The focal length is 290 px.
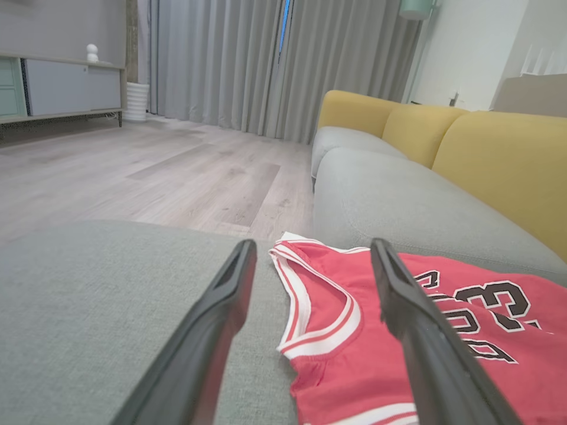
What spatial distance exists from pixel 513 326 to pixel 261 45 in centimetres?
361.3

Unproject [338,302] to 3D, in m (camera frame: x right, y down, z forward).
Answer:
(0.055, 0.089, 0.279)

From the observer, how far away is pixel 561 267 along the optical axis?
1.899ft

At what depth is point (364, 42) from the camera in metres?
3.144

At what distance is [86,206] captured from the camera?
1.201 metres

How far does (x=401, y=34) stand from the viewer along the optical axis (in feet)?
10.102

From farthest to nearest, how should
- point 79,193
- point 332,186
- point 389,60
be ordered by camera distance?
point 389,60, point 79,193, point 332,186

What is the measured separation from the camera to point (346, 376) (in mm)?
195

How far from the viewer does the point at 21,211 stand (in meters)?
1.102

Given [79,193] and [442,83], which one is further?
[442,83]

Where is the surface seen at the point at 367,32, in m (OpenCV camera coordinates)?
(0.912, -1.959, 3.105)

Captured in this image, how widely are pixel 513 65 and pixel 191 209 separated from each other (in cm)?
187.0

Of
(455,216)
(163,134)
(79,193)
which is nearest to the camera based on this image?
(455,216)

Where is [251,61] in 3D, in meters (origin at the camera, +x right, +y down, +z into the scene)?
(-0.346, -1.682, 3.322)

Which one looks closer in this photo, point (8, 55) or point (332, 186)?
point (332, 186)

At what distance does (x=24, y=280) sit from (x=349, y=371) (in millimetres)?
296

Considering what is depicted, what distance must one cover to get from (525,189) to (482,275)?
0.738m

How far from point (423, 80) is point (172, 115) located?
2796mm

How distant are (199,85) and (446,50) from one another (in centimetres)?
257.4

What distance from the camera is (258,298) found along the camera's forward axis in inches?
10.96

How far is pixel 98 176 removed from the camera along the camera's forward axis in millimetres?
1515

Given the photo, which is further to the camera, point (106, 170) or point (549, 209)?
point (106, 170)

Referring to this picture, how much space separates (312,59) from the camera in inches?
128.32
